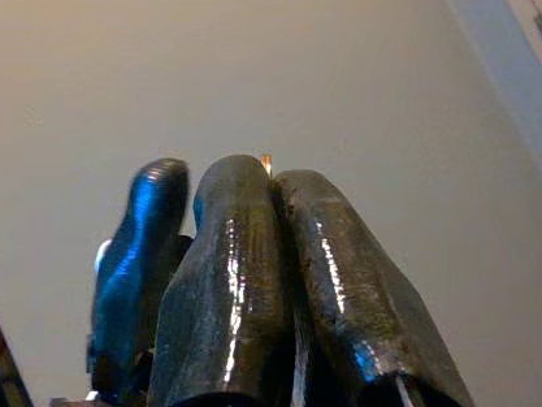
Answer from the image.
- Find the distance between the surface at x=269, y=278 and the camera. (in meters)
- It's 0.064 m away.
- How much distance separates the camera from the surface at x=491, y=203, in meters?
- The camera is 0.874 m from the surface at x=491, y=203.
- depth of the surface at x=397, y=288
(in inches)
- I'd estimate 2.6 in.
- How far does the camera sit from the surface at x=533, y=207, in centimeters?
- That's 90.5 cm.
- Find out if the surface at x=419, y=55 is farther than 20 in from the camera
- Yes.
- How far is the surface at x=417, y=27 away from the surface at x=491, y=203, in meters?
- Estimated: 0.317 m.
